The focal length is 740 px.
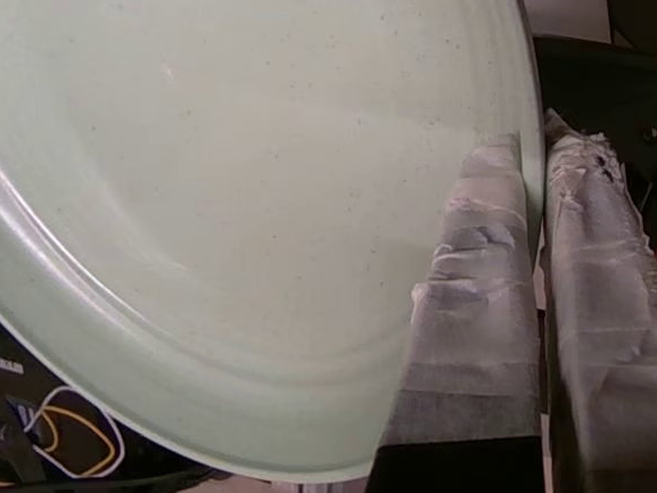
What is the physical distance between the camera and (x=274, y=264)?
0.699ft

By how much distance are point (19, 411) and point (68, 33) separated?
0.316 meters

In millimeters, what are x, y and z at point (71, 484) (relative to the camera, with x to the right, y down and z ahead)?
(-145, 137, 472)

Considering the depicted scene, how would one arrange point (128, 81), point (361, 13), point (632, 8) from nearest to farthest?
point (361, 13) < point (128, 81) < point (632, 8)

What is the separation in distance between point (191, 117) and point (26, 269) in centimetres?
7.8

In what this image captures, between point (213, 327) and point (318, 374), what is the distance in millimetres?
38

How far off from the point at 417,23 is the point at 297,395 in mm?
117

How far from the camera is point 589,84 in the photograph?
0.245 metres

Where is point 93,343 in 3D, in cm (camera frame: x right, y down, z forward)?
(-6.8, 2.8, 24.0)

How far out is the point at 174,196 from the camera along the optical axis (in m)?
0.223

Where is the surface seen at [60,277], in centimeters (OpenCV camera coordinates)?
(-8.0, 0.9, 24.5)

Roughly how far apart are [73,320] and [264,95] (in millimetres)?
102

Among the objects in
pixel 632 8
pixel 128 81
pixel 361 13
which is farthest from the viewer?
pixel 632 8

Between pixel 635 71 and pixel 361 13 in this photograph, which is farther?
pixel 635 71

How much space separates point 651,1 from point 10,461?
0.492 meters

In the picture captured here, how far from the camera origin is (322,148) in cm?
18.1

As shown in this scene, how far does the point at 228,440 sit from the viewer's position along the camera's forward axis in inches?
8.64

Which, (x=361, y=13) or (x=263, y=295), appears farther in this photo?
(x=263, y=295)

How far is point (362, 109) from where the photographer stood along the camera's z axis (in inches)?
6.54

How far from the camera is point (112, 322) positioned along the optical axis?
242 mm

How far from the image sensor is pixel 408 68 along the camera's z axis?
5.93 inches

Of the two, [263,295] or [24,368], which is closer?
[263,295]

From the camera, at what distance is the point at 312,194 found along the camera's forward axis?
191 mm
